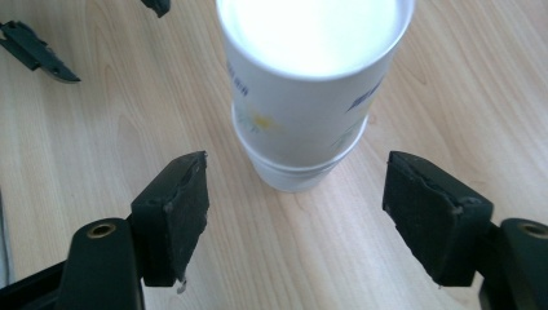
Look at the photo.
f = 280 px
Input: distance camera the printed cup seen at (310, 83)
[A] 135 mm
[B] 86 mm
[C] 212 mm
Output: B
Input: Guess how far the spot at pixel (281, 137) is from the lens.
[A] 57 mm
[B] 27 mm
[C] 121 mm
[D] 13 mm
Output: C
Input: quick check: the spot at pixel (153, 291) or the spot at pixel (490, 49) closer to cam?
[A] the spot at pixel (153, 291)
[B] the spot at pixel (490, 49)
Output: A
Input: What distance separates the spot at pixel (191, 125) from the camera?
[A] 152 mm
[B] 268 mm
[C] 86 mm
[D] 49 mm
Output: B
Input: What depth would a depth sensor at the camera report for the spot at pixel (478, 20)?
[A] 283 mm
[B] 152 mm
Output: A
Input: Less than 100 mm between the lens and the spot at pixel (146, 173)?
[A] No
[B] Yes
Output: A
